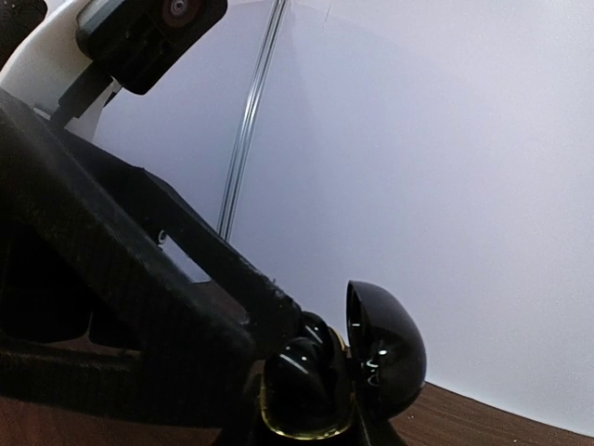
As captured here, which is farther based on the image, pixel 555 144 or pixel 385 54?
pixel 385 54

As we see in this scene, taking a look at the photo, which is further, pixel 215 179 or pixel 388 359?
pixel 215 179

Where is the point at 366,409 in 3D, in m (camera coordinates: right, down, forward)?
(0.015, 0.043, 0.062)

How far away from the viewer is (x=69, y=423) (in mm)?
245

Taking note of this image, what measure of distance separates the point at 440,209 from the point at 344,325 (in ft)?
1.11

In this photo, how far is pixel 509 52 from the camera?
0.51 m

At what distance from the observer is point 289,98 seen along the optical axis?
841 mm

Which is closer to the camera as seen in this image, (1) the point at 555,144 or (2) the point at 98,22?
(2) the point at 98,22

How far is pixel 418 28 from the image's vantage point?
0.63 meters

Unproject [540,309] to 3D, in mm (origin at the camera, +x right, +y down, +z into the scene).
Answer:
(460, 171, 468)

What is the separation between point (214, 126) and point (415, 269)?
63.0 centimetres

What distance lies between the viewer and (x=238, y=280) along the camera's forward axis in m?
0.09

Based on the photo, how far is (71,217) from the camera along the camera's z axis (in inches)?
1.45

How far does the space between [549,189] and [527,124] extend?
0.14 metres

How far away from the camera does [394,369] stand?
0.07 meters

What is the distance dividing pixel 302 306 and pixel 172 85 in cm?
63.6

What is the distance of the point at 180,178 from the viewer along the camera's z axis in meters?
0.78

